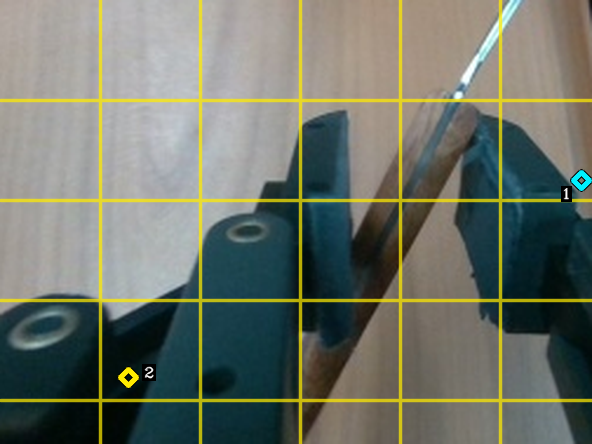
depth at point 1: 15.8 cm.
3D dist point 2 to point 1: 14.9 cm.
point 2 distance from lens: 7.3 cm.
